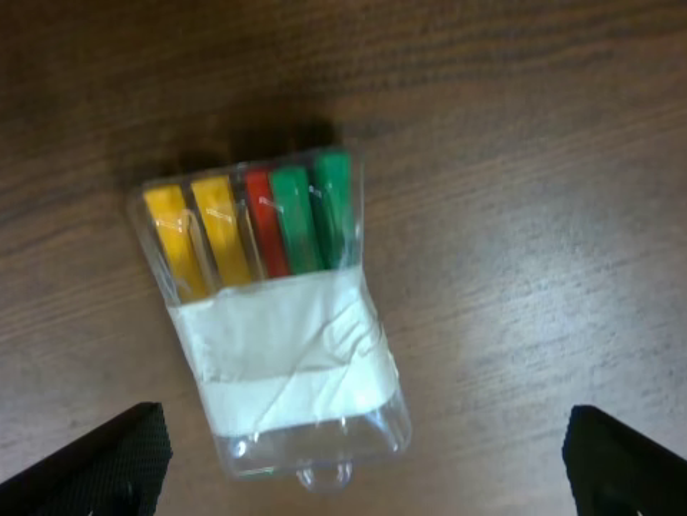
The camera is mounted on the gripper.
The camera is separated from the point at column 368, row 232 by 16.6 centimetres.
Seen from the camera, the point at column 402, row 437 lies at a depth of 16.3 centimetres.
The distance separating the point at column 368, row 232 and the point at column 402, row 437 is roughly 7.3 centimetres.
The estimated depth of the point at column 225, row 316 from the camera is 14.2 centimetres.
